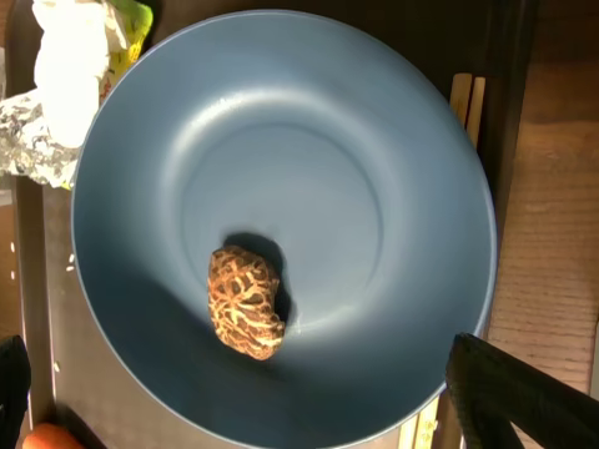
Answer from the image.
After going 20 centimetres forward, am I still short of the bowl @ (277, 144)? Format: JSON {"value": false}
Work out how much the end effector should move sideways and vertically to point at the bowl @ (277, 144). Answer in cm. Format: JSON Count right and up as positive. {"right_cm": 1.8, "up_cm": 1.9}
